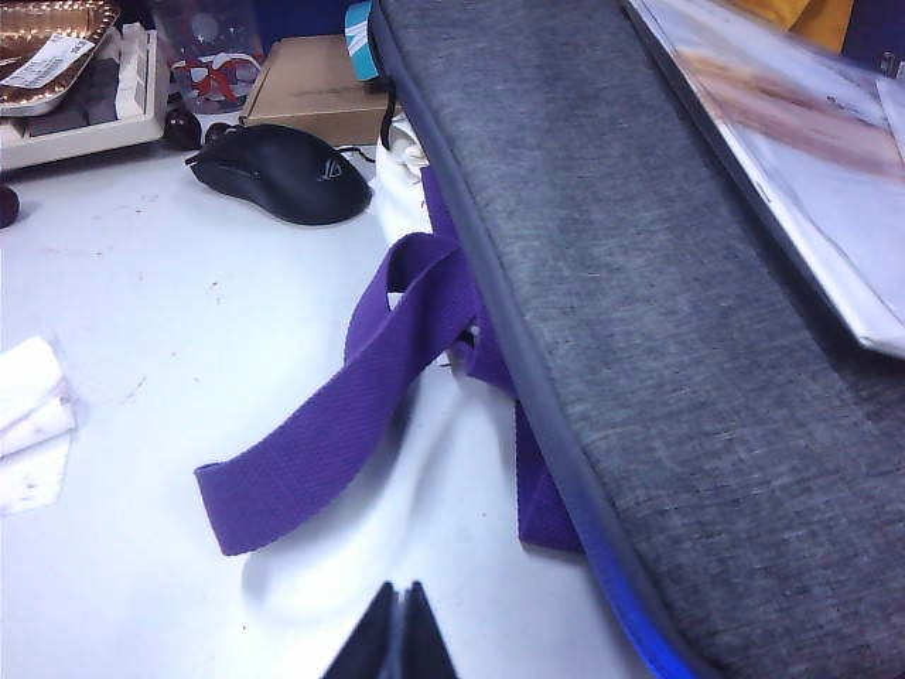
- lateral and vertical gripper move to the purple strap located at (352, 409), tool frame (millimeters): 32 to the left; 61 down
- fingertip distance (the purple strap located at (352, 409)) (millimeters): 139
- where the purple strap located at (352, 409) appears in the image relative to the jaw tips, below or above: above
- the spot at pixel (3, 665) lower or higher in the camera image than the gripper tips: lower
